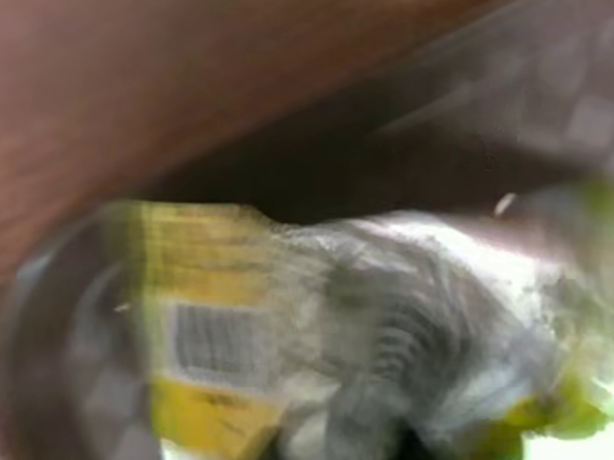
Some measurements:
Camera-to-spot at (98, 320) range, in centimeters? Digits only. 15.6
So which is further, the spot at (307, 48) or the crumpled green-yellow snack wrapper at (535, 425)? spot at (307, 48)
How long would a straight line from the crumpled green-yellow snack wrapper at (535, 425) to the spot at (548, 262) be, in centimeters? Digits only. 4.7
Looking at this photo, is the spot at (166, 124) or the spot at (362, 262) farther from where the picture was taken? spot at (166, 124)
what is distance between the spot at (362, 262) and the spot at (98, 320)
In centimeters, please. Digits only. 8.1
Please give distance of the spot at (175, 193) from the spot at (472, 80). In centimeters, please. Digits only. 8.8
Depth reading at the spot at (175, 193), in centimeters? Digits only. 15.7
